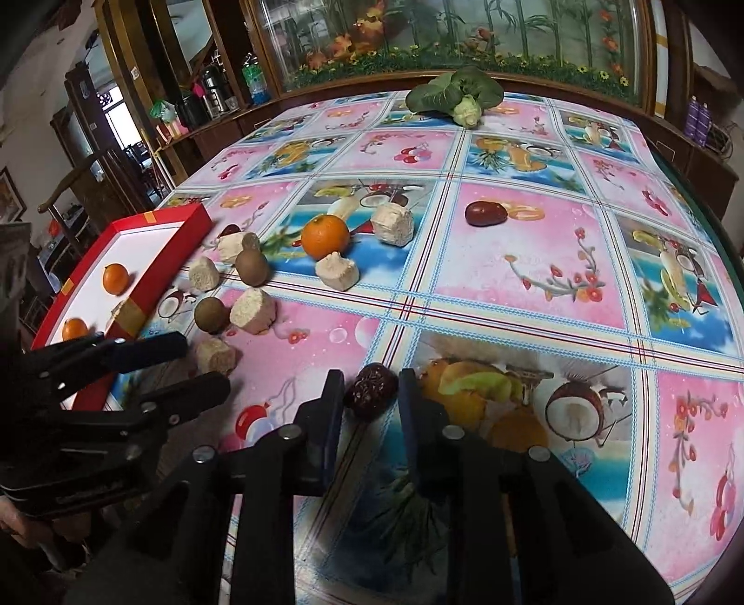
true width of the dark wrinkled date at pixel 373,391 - 18 millimetres
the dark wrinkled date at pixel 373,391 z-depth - 116 millimetres
